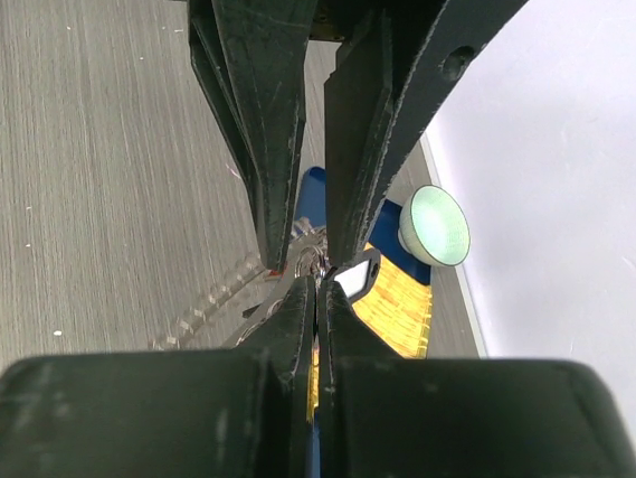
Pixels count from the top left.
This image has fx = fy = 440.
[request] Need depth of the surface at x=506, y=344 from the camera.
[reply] Roughly 24.7 inches from the viewpoint.
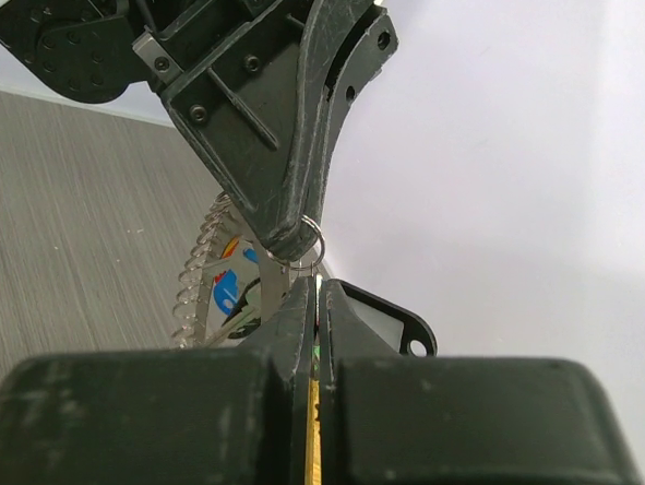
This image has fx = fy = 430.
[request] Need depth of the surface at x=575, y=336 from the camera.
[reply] Roughly 25.1 inches from the viewpoint.
